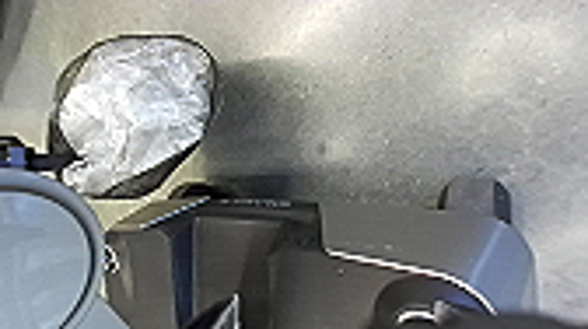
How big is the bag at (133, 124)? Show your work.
Actual span ≈ 23.7 cm
Opposite edges: (133, 36), (133, 197)
Apparent span = 197 − 36 = 161 px
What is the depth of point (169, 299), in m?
0.487
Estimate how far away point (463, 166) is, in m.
0.473
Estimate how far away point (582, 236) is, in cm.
40.9
